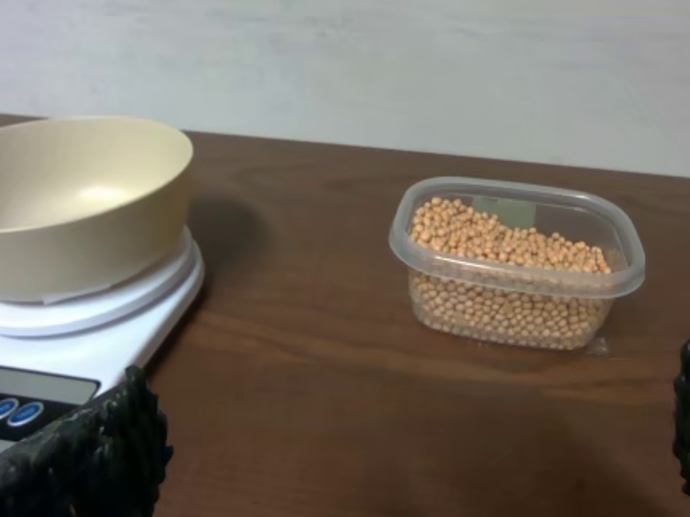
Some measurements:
Query: left or right to line up w/ the small white digital scale at [2, 363]?
Result: left
Query: Lateral offset, tool tip to the bowl at [42, 203], in inches? Count right as positive.
Result: -10.5
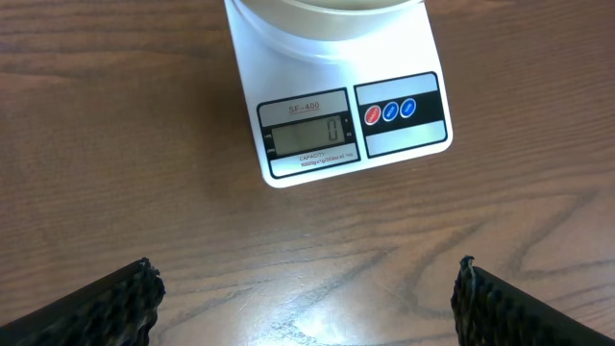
Query: left or right to line up w/ the small white digital scale at [347, 102]?
Result: right
